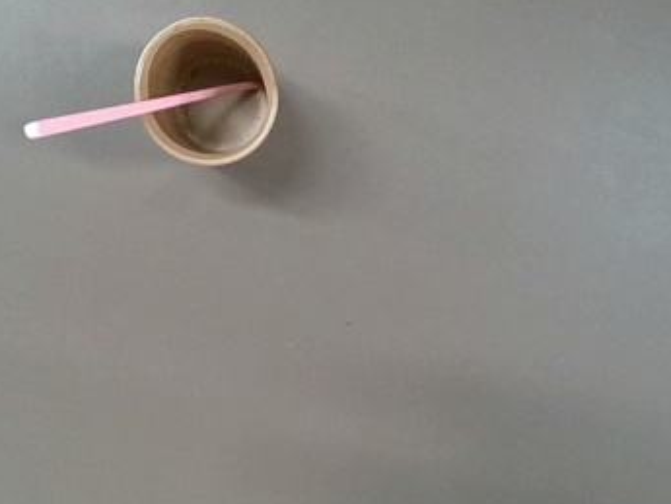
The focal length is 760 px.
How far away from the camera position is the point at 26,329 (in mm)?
553

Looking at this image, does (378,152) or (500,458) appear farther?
(500,458)

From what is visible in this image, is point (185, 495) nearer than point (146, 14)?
No

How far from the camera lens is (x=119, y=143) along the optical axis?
1.772 feet

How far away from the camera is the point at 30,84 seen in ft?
1.74

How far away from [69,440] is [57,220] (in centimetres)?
17.4

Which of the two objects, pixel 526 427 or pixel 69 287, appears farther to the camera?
pixel 526 427

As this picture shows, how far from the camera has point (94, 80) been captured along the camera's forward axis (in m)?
0.53

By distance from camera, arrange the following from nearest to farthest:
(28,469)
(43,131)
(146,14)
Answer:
(43,131) → (146,14) → (28,469)

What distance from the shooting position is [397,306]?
1.881 ft

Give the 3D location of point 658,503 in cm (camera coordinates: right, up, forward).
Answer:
(24.9, -19.6, 61.1)

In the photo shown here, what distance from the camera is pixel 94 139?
538 millimetres

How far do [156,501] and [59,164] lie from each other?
0.27 meters

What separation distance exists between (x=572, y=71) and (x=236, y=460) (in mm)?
380

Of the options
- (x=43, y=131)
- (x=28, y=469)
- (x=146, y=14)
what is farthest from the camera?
(x=28, y=469)

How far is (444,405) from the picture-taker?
1.925 feet

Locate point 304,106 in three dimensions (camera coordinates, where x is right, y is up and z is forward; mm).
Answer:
(-24, 105, 548)

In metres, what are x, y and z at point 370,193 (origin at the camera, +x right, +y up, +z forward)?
(0.024, 0.042, 0.560)

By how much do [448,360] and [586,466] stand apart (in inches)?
5.43

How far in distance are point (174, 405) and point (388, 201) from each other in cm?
22.5

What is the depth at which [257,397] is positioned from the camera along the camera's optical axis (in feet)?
1.89

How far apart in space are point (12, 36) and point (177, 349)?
0.26 meters

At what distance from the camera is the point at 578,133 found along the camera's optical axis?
56.6 centimetres
